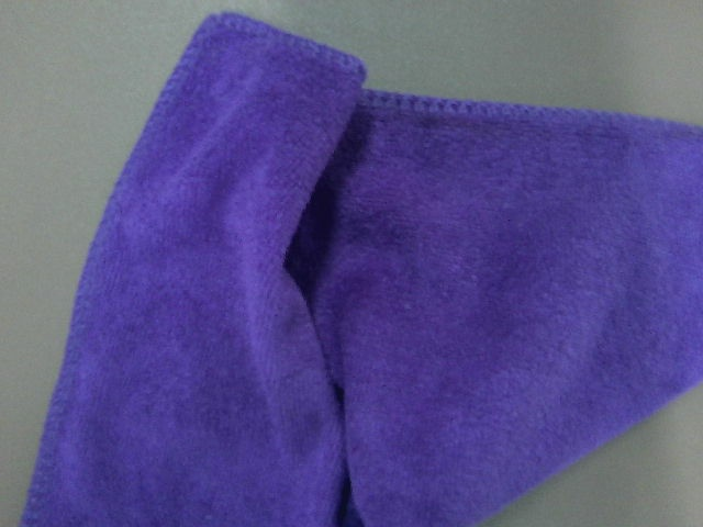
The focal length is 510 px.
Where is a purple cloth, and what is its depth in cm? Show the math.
Position in the image: (369, 307)
Opposite edges: (86, 258), (670, 400)
Size in pixels = √((670 − 86)² + (400 − 258)²) = 601 px
Actual size ≈ 18.4 cm
Distance = focal length × actual size / size in pixels = 510 × 18.4 / 601 = 15.6 cm
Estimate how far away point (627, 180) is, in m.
0.154
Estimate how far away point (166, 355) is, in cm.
15.4
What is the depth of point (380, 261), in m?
0.157
